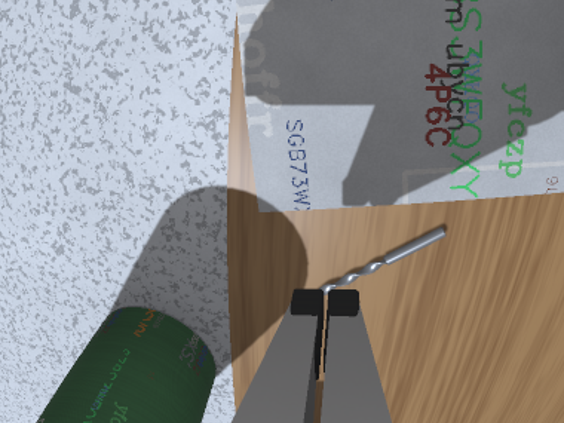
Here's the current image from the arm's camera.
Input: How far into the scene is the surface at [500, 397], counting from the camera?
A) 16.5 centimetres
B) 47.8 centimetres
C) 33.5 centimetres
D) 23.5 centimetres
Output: A)
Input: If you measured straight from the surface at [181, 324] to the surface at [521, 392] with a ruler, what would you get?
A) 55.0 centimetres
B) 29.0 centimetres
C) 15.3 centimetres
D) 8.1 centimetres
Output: C)
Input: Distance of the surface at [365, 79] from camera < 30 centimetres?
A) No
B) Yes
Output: B)
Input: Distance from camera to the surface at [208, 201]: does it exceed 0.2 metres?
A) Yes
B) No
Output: B)
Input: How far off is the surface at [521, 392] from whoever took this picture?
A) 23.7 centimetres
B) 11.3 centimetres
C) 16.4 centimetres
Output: C)
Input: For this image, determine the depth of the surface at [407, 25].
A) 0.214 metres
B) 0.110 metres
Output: B)
